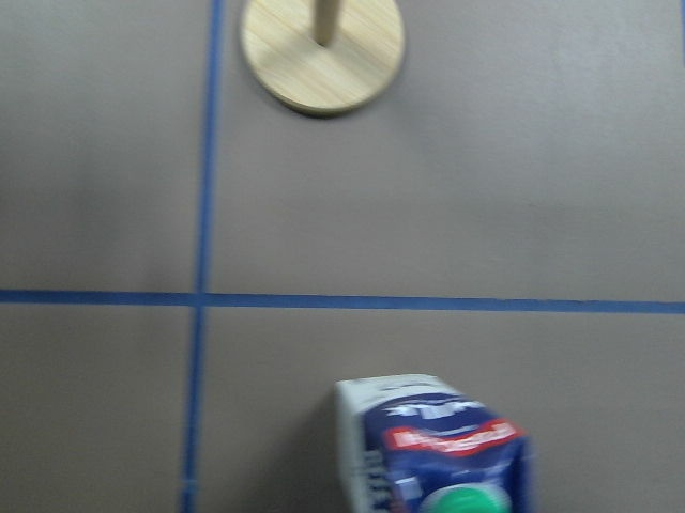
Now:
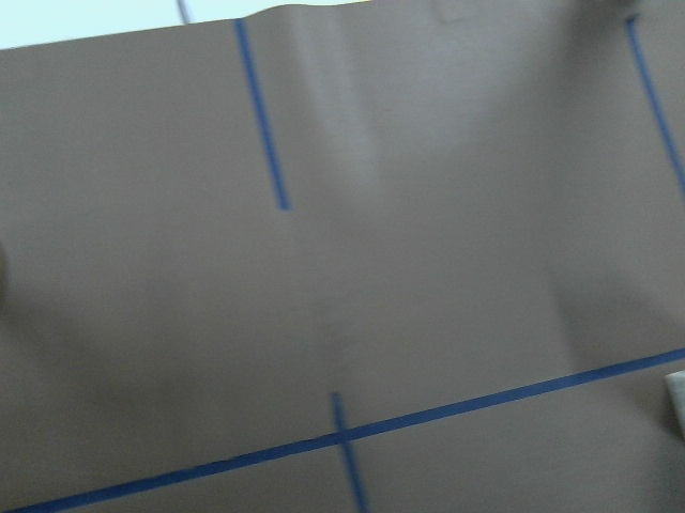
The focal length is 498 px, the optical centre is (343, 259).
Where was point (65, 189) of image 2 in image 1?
out of view
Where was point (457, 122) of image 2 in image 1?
out of view
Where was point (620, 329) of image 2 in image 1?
out of view
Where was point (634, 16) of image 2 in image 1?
out of view
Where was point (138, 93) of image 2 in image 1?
out of view
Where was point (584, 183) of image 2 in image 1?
out of view
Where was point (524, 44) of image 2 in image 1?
out of view
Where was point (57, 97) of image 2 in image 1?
out of view
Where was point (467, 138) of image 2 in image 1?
out of view
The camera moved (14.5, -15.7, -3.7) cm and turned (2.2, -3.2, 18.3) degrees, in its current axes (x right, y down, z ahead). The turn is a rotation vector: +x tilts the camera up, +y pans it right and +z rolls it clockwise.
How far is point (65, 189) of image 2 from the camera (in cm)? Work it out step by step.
Match in image 1: out of view, so can't triangulate
Depth ≈ 44.8 cm
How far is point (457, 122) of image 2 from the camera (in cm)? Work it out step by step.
Match in image 1: out of view, so can't triangulate
Depth ≈ 46.1 cm
